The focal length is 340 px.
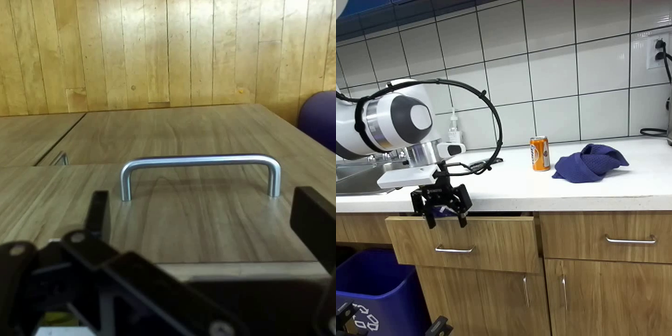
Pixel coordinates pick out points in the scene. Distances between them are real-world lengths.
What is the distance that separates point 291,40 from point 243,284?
0.92 m

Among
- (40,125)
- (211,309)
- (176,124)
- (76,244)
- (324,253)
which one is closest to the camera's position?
(211,309)

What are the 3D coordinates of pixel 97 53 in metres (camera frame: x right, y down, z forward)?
(-0.188, -0.304, 0.886)

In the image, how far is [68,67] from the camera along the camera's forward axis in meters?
0.90

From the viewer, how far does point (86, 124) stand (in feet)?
2.40

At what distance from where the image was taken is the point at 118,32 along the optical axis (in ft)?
2.85

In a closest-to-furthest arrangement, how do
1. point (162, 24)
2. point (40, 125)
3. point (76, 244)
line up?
point (76, 244) < point (40, 125) < point (162, 24)

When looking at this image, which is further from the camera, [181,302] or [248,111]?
[248,111]

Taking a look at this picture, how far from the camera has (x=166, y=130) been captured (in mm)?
655

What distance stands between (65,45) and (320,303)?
92.4 centimetres

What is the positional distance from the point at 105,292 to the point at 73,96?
89.8 centimetres

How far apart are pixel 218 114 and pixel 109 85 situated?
0.33 m

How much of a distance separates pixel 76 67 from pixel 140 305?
90.3cm

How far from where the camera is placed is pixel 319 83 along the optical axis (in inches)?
36.73

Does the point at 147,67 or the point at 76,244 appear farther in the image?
the point at 147,67

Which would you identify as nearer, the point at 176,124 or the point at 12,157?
the point at 12,157

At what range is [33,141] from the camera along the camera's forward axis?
0.63 meters

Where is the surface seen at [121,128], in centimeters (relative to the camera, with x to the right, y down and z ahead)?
(-9.3, -7.9, 67.9)

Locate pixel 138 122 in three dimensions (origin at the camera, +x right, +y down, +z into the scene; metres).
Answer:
(-0.064, -0.098, 0.726)

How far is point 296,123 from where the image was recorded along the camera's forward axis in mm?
969

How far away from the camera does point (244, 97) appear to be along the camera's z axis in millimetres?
937

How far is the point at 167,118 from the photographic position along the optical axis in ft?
2.46

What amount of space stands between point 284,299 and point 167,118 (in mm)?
678
